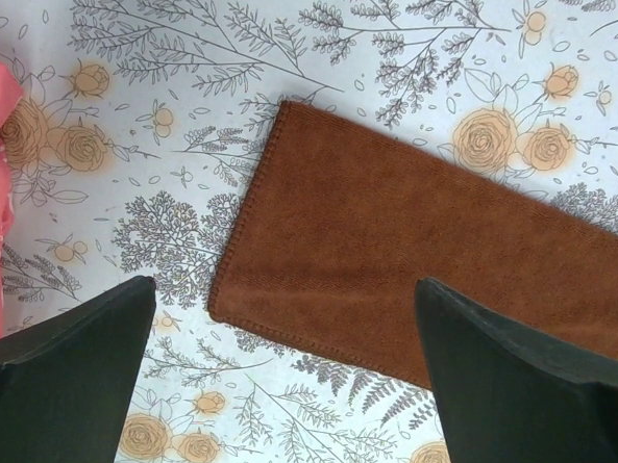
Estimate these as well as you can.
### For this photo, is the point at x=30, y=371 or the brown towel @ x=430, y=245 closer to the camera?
the point at x=30, y=371

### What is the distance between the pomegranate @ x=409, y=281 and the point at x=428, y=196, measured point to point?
no pomegranate in view

